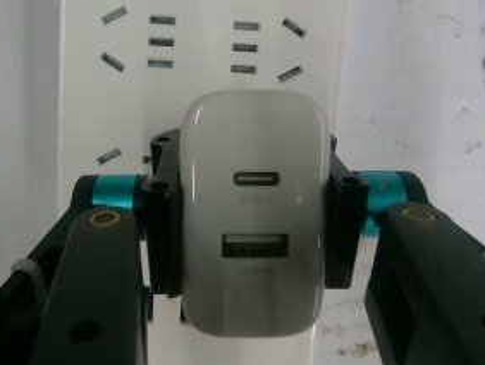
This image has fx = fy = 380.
[request] Is the white USB charger @ (253, 207)'s width bigger than 40 mm?
[reply] no
[request] Length of the white USB charger @ (253, 207) (longest side) in millimeters? Leave out the unit.
[reply] 44
